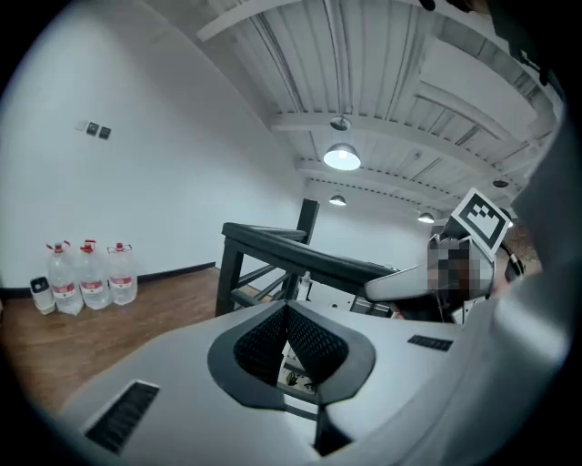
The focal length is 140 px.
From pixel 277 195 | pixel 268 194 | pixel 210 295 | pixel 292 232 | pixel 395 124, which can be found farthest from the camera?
pixel 277 195

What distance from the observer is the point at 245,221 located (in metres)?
2.524

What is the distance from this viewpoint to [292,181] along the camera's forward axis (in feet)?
13.603

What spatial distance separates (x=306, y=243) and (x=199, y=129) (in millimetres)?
1775

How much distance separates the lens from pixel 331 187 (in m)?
5.367

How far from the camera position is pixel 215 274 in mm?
1827

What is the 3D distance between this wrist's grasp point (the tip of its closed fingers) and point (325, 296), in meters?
5.370

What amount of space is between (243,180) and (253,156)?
501mm

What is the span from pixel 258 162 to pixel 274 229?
7.251 ft

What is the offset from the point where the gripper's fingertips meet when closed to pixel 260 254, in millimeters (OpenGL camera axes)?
(-89, -12, -271)

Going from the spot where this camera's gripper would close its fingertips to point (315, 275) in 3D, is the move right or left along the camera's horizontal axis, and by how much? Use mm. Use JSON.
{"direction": "right", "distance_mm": 56}

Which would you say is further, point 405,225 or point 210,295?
point 405,225

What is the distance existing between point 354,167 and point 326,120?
102.6 centimetres

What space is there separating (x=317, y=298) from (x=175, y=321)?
479.0 cm

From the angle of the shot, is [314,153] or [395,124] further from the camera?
[314,153]

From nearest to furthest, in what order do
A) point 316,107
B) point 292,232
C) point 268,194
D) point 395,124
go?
point 292,232 < point 395,124 < point 316,107 < point 268,194

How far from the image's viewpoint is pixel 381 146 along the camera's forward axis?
7.694 ft

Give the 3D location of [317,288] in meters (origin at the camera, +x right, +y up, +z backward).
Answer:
(1.062, -2.136, -4.804)

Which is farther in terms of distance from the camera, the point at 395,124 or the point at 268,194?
the point at 268,194

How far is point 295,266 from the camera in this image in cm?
34.7

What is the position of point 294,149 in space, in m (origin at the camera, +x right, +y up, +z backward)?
(0.146, 2.376, -3.634)

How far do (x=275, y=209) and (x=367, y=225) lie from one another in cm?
378.1

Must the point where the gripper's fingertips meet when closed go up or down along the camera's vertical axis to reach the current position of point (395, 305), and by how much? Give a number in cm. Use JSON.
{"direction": "down", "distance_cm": 3.0}

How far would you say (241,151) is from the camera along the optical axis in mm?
1936

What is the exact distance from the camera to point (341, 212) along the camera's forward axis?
17.250 ft

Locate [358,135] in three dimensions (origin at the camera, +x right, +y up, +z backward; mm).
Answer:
(1420, 1968, -2283)

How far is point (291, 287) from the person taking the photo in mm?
1324
